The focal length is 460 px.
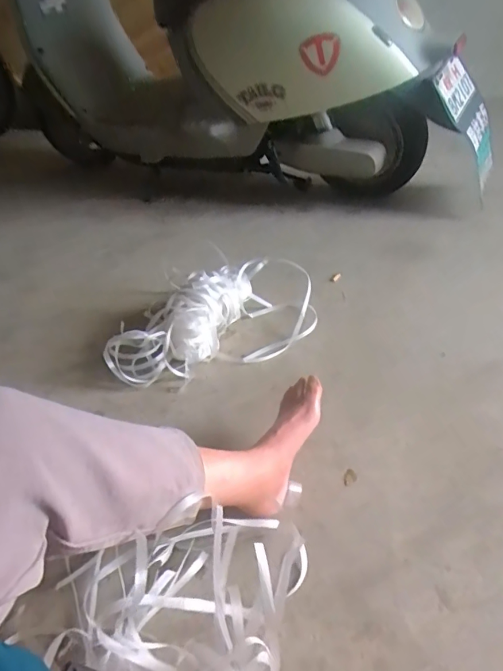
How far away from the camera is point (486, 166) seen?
1.43 metres

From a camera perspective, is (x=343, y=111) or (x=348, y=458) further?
(x=343, y=111)

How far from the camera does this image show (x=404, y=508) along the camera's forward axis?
2.125 ft

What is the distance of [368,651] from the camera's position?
50.7 cm

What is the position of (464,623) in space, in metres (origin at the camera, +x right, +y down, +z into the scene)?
(0.241, 0.325, 0.517)

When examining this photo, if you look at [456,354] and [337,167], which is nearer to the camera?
[456,354]

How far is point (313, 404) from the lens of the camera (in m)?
0.66

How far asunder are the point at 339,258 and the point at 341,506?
721 mm

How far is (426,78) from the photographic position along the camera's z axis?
1.29 meters

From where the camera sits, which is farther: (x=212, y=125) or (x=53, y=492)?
(x=212, y=125)

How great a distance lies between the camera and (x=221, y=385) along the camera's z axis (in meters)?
0.86

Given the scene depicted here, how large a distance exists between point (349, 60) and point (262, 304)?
0.82 metres

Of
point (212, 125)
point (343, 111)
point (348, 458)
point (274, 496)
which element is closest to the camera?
point (274, 496)

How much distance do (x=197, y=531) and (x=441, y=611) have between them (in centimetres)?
30.5

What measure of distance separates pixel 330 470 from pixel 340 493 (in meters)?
0.04

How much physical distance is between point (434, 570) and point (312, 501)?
6.84 inches

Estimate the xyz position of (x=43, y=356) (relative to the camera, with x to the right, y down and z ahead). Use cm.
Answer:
(-51.7, 5.2, 113.4)

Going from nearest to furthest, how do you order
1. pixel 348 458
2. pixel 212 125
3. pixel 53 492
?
pixel 53 492 → pixel 348 458 → pixel 212 125

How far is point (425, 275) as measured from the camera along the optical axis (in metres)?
1.08

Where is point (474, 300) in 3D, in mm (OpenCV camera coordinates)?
(485, -77, 995)

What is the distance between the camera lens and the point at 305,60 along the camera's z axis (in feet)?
4.14

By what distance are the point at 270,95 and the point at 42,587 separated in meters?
1.42

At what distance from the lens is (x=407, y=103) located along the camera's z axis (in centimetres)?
132.1
